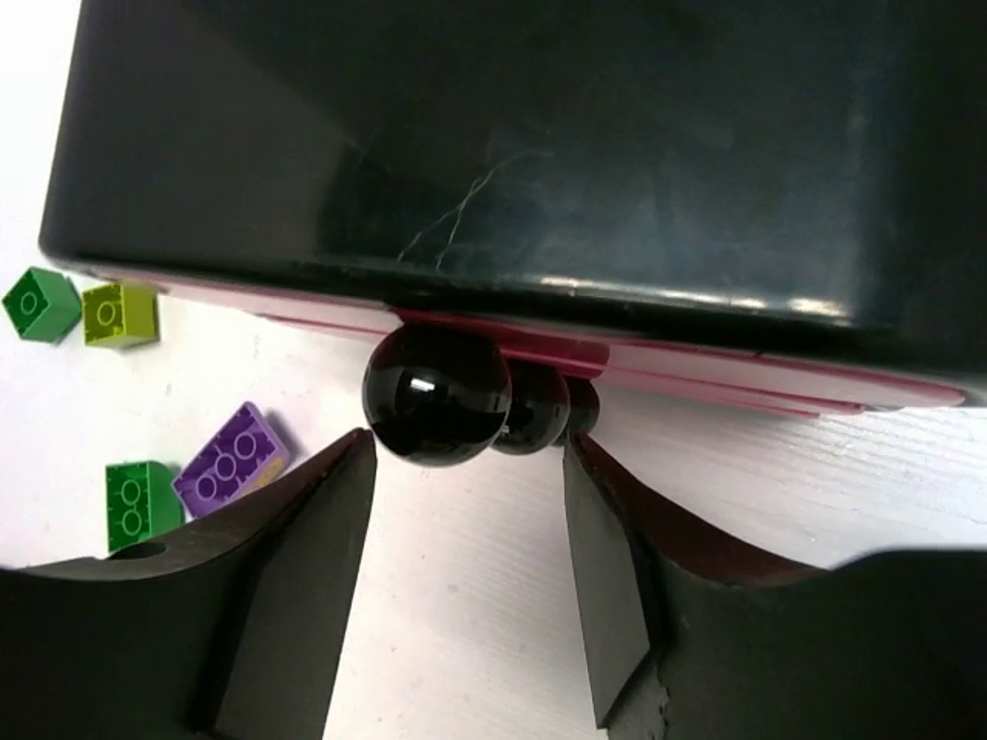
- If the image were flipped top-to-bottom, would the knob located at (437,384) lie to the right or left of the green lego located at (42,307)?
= right
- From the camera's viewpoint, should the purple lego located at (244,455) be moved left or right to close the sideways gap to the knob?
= right
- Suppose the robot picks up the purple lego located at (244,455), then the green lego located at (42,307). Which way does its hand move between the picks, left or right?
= left
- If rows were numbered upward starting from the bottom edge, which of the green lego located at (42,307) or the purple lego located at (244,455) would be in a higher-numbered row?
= the green lego
